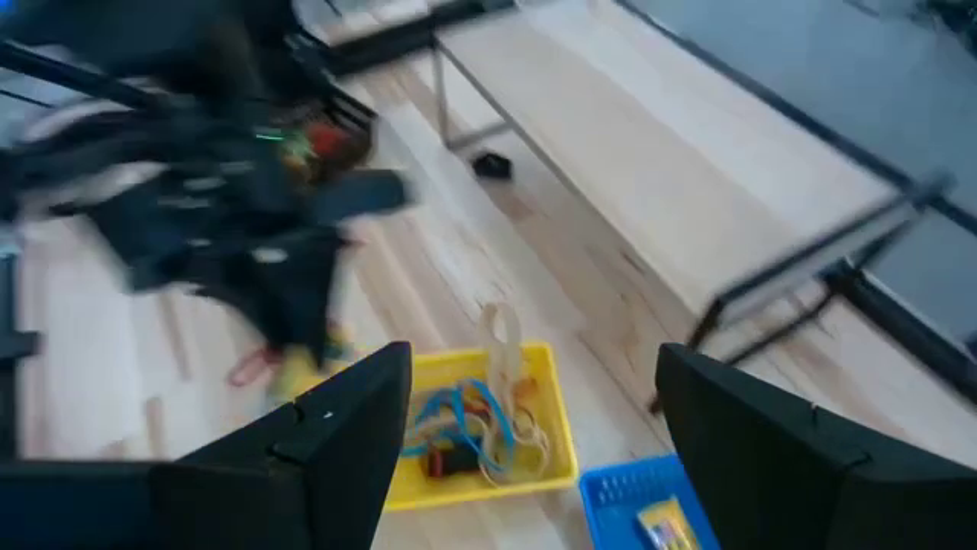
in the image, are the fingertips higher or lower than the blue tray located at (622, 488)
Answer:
higher
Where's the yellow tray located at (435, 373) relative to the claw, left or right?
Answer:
left
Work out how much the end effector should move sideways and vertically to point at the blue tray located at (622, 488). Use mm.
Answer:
right by 86mm / down by 216mm
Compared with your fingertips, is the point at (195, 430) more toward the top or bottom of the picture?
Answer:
bottom
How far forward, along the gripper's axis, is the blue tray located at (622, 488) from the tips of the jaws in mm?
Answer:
188mm
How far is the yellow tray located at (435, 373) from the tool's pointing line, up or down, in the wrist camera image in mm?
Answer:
down by 165mm
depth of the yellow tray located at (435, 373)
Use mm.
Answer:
413mm
